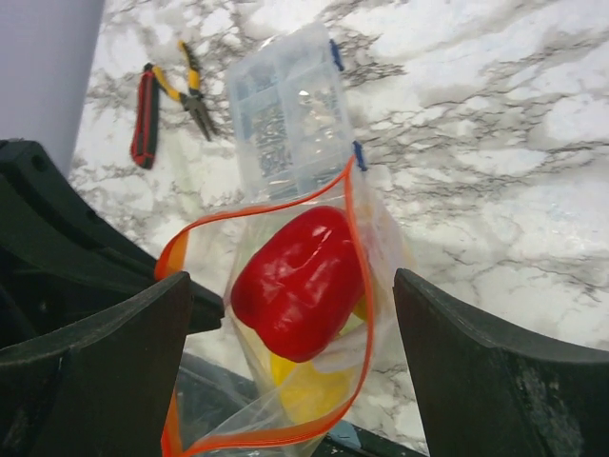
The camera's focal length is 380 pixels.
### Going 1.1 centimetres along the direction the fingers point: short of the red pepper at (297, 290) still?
yep

